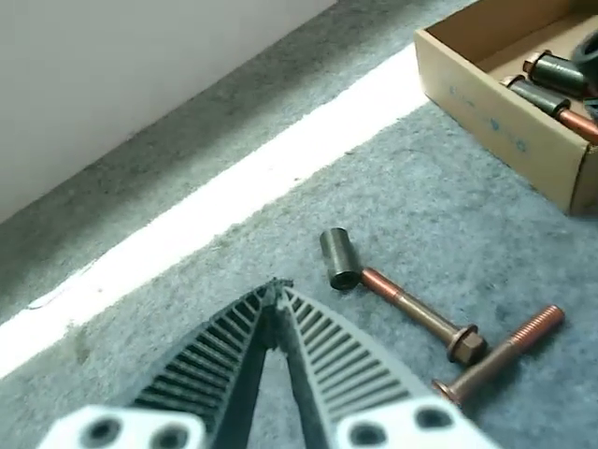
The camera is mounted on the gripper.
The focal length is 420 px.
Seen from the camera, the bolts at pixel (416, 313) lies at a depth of 21 centimetres.
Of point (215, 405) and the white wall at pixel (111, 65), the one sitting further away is the white wall at pixel (111, 65).
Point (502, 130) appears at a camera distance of 24 centimetres.
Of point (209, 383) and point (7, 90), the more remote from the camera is point (7, 90).
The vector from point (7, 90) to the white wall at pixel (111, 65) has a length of 9 centimetres.
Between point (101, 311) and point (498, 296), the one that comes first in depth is point (498, 296).
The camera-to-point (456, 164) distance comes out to 27 centimetres.
